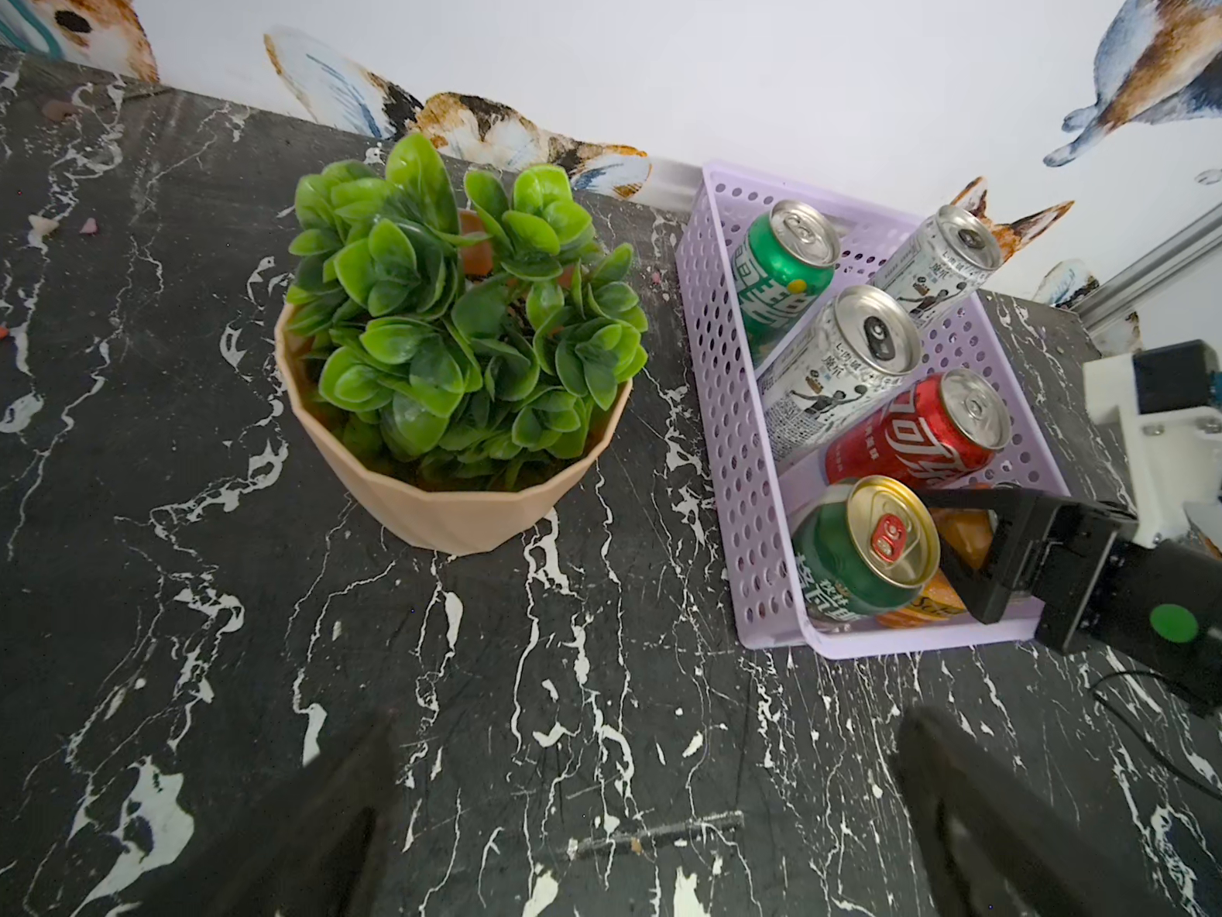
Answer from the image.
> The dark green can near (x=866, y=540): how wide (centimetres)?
Roughly 7.2 cm.
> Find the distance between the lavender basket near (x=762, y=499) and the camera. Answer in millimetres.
Roughly 300 mm.
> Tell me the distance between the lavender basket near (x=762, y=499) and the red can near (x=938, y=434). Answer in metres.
Roughly 0.119 m.
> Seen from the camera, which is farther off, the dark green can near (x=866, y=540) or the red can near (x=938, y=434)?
The red can.
